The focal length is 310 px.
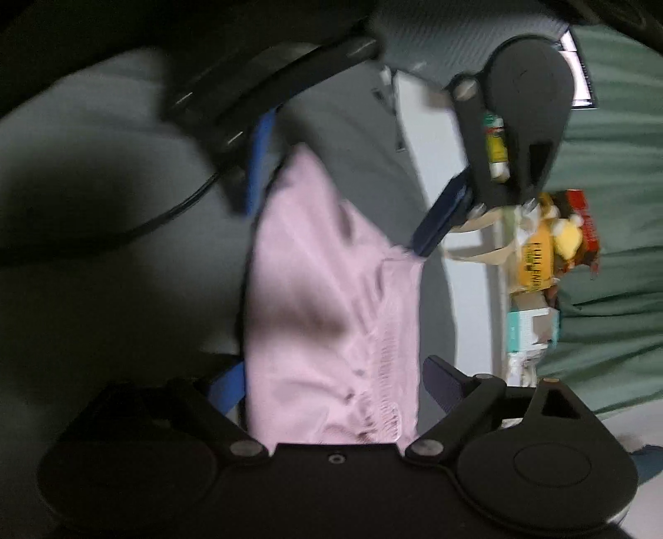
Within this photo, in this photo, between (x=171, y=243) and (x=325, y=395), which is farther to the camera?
(x=325, y=395)

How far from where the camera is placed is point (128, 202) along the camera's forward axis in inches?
3.68

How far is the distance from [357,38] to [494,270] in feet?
2.416

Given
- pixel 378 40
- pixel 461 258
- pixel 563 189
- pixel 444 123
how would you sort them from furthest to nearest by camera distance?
pixel 563 189 → pixel 461 258 → pixel 444 123 → pixel 378 40

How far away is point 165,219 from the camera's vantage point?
0.108 m

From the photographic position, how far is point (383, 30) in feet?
0.242

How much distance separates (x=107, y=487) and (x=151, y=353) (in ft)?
0.232

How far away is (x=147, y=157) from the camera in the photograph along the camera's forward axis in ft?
0.327

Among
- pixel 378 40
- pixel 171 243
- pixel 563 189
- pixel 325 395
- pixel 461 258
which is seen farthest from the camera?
pixel 563 189

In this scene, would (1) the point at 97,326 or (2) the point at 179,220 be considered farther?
(2) the point at 179,220

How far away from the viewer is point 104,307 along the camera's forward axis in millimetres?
84

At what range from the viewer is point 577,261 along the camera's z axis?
0.975 metres

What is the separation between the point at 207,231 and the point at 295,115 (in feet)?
0.414

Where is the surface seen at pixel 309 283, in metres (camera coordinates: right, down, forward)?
(-0.017, -0.003, 0.183)

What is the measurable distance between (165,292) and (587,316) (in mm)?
1819

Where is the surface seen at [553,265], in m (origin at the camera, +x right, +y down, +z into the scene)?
(0.811, -0.089, 0.965)

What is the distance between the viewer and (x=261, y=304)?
0.486 feet

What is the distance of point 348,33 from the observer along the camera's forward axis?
76 millimetres

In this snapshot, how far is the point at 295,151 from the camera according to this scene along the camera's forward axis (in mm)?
188

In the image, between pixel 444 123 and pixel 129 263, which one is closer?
pixel 129 263

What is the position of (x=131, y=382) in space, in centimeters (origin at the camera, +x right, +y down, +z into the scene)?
(-7.4, 3.3, 8.9)

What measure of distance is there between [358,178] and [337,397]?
0.201 m

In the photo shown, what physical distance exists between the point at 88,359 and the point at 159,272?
44mm
